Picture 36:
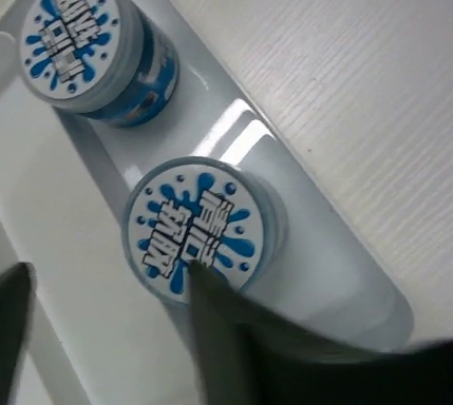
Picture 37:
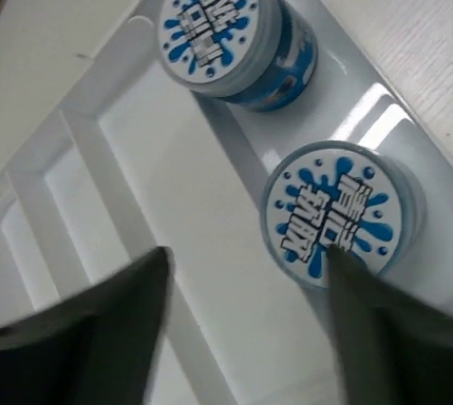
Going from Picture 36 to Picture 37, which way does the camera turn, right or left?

Left.

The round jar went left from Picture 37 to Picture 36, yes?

Yes.

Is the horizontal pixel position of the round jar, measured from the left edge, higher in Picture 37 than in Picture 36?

Yes.

